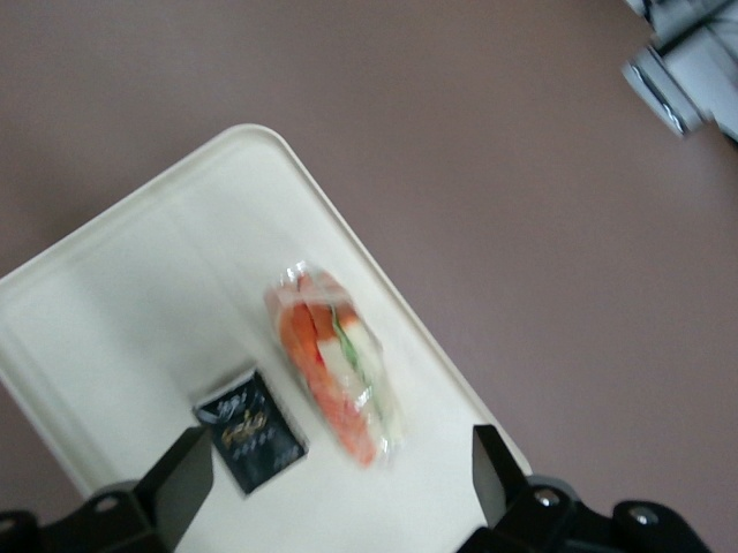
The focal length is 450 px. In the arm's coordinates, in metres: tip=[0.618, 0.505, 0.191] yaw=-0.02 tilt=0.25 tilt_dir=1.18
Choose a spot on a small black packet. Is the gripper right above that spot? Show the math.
Small black packet: pixel (253, 430)
Where the gripper would land: (342, 382)
Error right in the image ≈ -0.062 m
Error up in the image ≈ -0.036 m
Image right, in the arm's axes = (cos(yaw), sin(yaw)) = (cos(-0.02), sin(-0.02)) = (1.000, -0.020)
Image up, in the arm's axes = (-sin(yaw), cos(yaw)) = (0.020, 1.000)
Move = error right · image right + error up · image up = -0.062 · (1.000, -0.020) + (-0.036) · (0.020, 1.000) = (-0.063, -0.035) m
Target = tip + move = (0.618, 0.505) + (-0.063, -0.035) = (0.555, 0.470) m
Length of the move = √((-0.063)² + (-0.035)²) = 0.072 m
Lined up (within 0.02 m)? 0.072 ≥ 0.02, so no
